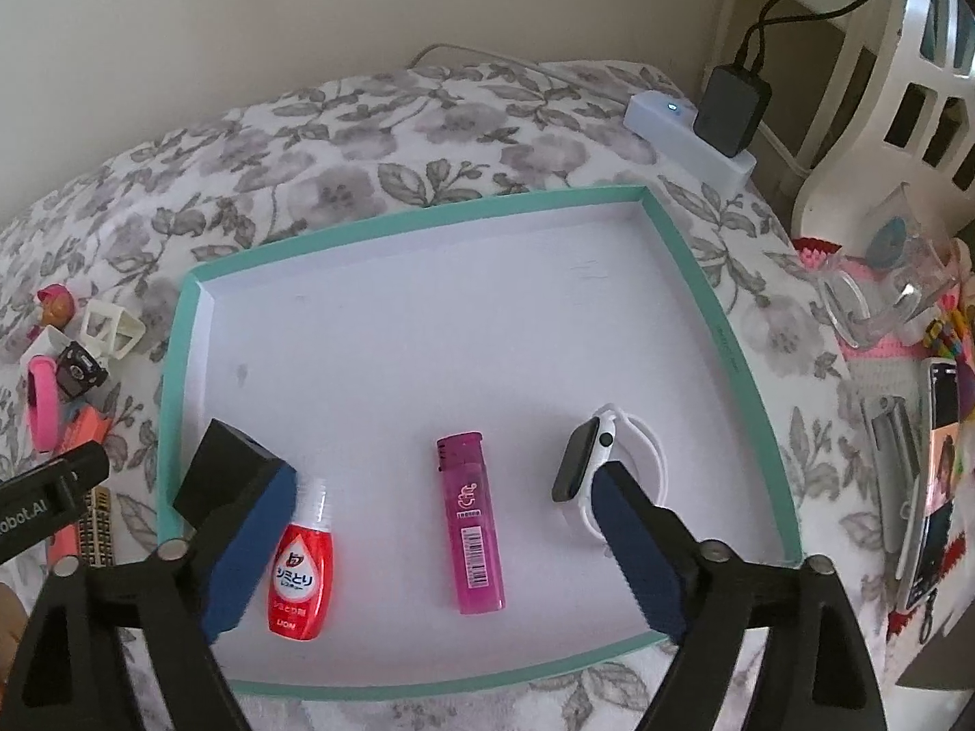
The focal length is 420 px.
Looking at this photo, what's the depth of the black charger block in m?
0.17 meters.
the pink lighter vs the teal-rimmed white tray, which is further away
The teal-rimmed white tray.
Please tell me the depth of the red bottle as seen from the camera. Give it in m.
0.15 meters.
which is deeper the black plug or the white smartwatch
The black plug.
